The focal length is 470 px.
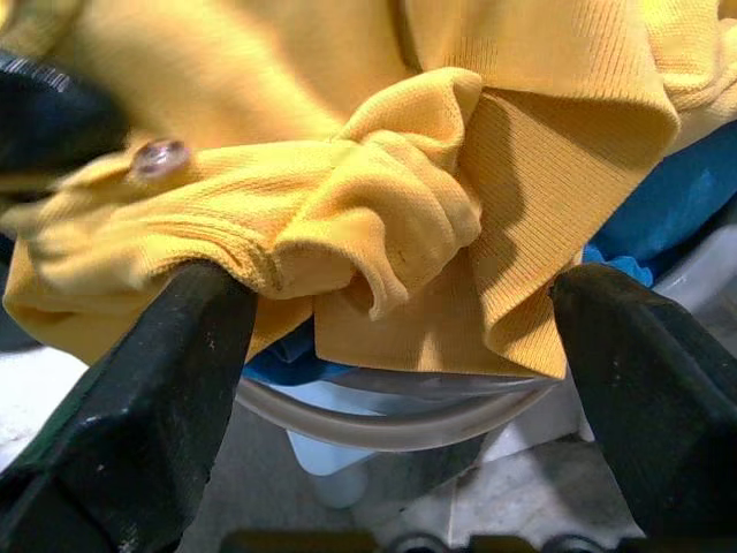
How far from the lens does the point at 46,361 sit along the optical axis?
78.8cm

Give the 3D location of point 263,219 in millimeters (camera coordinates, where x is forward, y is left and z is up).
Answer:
(89, 21, 9)

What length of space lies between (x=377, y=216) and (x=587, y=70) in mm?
53

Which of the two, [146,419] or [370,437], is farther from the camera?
[370,437]

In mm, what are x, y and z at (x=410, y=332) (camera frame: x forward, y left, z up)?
(145, -13, -21)

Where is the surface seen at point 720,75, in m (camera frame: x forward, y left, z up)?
(0.115, -0.088, 0.048)

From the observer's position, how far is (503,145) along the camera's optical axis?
0.375ft

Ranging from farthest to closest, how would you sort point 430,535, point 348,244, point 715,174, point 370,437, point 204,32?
point 430,535
point 370,437
point 715,174
point 204,32
point 348,244

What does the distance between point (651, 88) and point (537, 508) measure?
28.38 inches

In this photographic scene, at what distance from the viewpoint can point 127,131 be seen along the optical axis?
113 millimetres

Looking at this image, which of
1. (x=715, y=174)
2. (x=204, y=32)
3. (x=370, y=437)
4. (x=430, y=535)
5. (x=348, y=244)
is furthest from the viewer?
(x=430, y=535)

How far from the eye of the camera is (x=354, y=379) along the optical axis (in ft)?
0.541

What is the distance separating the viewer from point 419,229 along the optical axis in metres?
0.096

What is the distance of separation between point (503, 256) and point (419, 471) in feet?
2.138

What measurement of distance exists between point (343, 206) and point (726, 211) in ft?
0.504

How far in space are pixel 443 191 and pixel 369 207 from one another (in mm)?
18

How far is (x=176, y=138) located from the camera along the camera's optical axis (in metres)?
0.113

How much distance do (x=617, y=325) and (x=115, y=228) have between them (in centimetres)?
10.3

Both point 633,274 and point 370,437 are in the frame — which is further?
point 370,437

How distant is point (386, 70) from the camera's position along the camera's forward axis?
119 mm

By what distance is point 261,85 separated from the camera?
11.1 centimetres

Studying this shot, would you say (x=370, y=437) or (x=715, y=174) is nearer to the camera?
(x=715, y=174)

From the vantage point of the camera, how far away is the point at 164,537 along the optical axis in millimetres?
66
